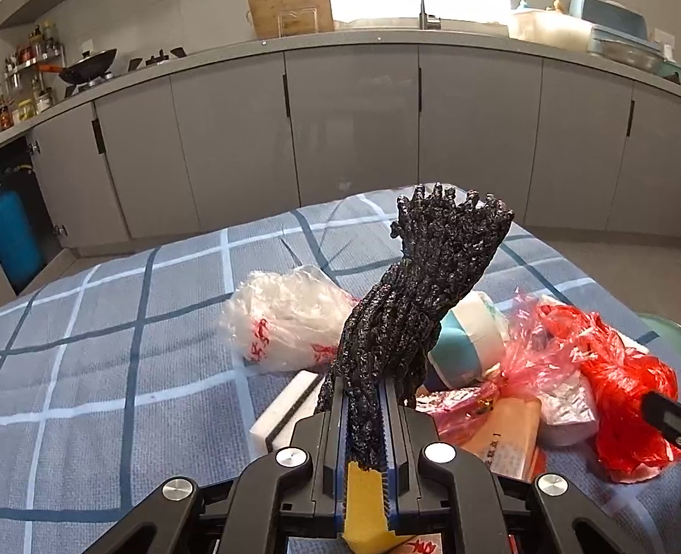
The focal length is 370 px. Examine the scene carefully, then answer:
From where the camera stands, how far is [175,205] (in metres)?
1.366

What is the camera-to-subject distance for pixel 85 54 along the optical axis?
47.40 inches

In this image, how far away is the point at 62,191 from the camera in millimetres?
1332

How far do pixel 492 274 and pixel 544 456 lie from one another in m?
0.213

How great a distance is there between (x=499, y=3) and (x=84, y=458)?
197.1 cm

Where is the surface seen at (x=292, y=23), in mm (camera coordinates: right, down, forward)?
(-215, -1083, 1296)

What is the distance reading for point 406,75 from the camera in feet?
3.397

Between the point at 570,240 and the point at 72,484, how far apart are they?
164.7 cm

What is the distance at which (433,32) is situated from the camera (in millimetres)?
935

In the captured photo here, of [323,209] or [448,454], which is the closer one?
[448,454]

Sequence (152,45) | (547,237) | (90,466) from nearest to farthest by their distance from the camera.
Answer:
(90,466)
(547,237)
(152,45)

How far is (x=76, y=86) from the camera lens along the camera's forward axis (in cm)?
124.1

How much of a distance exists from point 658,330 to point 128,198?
5.716ft

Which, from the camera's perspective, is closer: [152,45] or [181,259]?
[181,259]

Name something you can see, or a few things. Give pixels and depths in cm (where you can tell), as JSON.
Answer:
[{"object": "white sponge", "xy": [283, 414], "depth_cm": 19.0}, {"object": "black foam net sleeve", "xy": [421, 296]}]

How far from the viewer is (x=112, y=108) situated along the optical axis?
3.709 ft

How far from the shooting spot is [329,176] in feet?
4.148

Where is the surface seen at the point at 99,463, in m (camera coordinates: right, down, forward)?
(-0.187, 0.139, 0.211)
